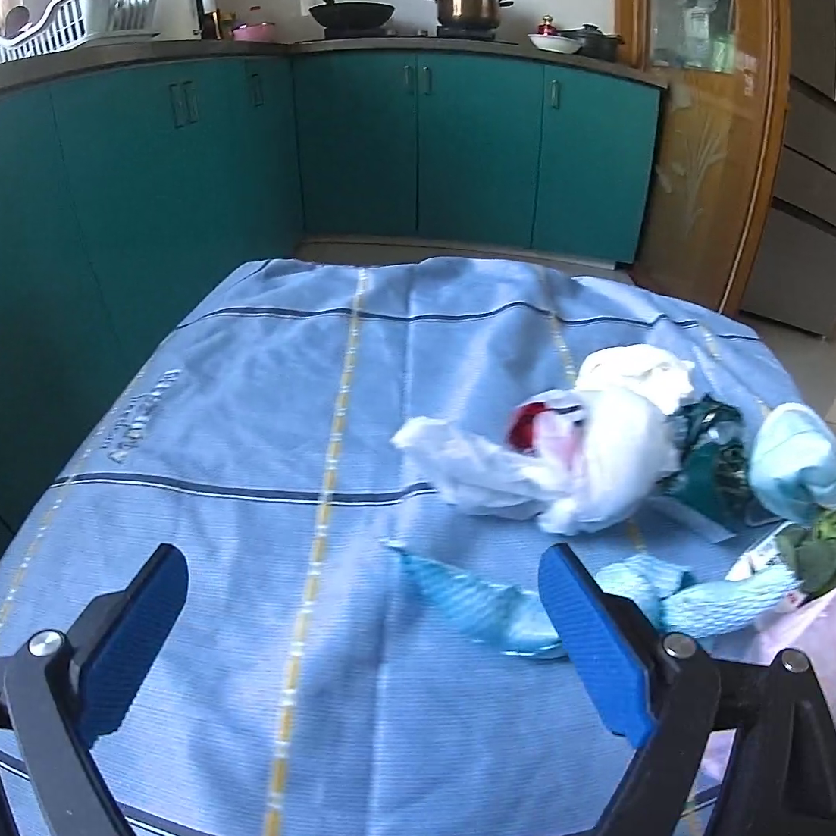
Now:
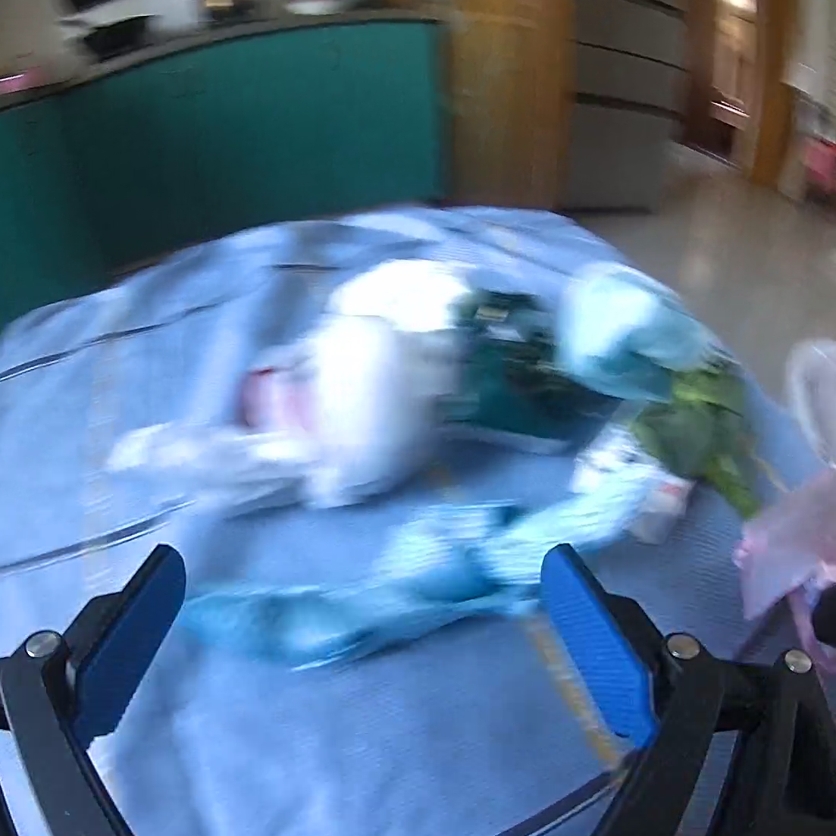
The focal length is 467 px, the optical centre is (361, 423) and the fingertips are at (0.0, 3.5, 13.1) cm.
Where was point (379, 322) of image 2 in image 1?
[645, 402]
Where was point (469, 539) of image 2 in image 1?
[663, 589]
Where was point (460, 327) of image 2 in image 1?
[681, 417]
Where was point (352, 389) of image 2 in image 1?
[619, 448]
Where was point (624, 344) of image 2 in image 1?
[799, 476]
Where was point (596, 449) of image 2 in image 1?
[751, 550]
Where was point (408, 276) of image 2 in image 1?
[651, 361]
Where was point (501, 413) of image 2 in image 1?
[701, 499]
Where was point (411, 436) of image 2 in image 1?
[637, 497]
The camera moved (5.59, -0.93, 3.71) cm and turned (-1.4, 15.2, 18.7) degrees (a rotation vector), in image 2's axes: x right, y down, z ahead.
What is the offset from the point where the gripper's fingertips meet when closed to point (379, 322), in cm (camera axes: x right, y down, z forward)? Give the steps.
Same point in image 1: (645, 402)
Lens distortion: too large to triangulate
Estimated depth ~ 15.9 cm
Right of the camera = (x - centre x) * depth / focal length = (379 - 361) * 15.9 / 467 = 0.6 cm
Down from the camera = (y - centre y) * depth / focal length = (322 - 423) * 15.9 / 467 = -3.4 cm
From the fingertips = (right, down, depth) - fingertips = (0.6, -3.4, 15.9) - (0.0, 3.5, 13.1) = (0.6, -6.9, 2.8) cm
Between the fingers? no
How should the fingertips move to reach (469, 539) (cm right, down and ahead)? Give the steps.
Same point in image 1: (663, 589)
Lens distortion: too large to triangulate
Estimated depth ~ 13.9 cm
Right of the camera ~ 3.4 cm
Down from the camera ~ 3.6 cm
From the fingertips = (right, down, depth) - fingertips = (3.4, 3.6, 13.9) - (0.0, 3.5, 13.1) = (3.4, 0.1, 0.8) cm
Between the fingers? maybe
